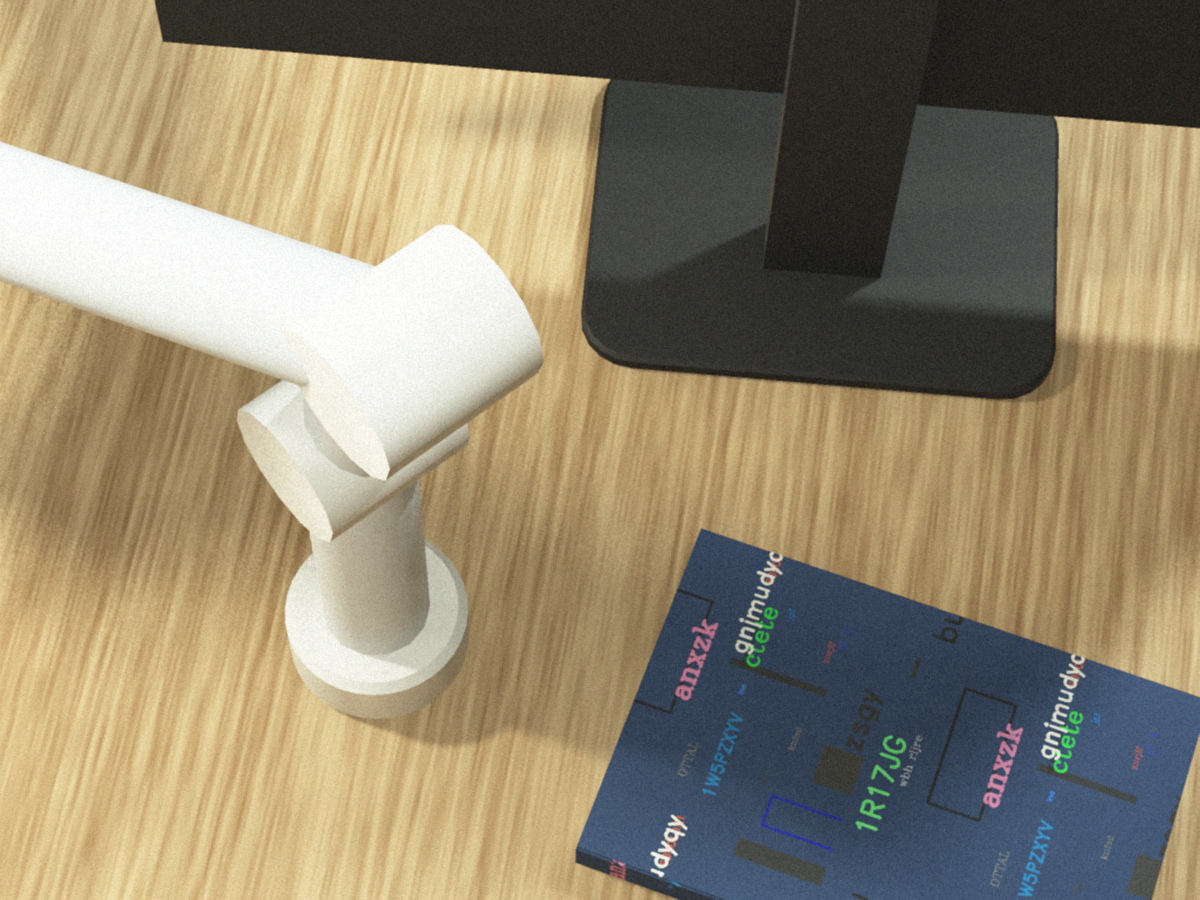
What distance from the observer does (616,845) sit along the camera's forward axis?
116.9cm

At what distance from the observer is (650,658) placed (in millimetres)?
1208

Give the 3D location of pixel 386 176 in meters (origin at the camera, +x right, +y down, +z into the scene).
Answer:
(-0.102, -0.131, 1.340)

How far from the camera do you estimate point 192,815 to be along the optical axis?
119.0 centimetres

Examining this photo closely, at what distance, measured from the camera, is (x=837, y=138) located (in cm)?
120.8

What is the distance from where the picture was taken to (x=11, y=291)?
1.307 meters

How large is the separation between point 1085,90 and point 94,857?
1.752 ft

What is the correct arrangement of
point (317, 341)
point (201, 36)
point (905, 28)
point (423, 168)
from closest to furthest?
point (317, 341), point (905, 28), point (201, 36), point (423, 168)

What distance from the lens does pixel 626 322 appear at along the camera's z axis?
50.93 inches

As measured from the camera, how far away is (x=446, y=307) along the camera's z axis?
906 millimetres

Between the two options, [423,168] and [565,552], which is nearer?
[565,552]

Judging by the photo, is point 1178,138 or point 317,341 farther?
point 1178,138

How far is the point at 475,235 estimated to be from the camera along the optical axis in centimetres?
132.5

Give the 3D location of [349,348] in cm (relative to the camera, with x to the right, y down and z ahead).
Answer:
(-8.0, -3.3, 89.8)

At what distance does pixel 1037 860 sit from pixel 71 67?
60.0 centimetres

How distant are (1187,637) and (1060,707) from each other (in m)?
0.077

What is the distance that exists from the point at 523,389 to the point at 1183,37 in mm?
336
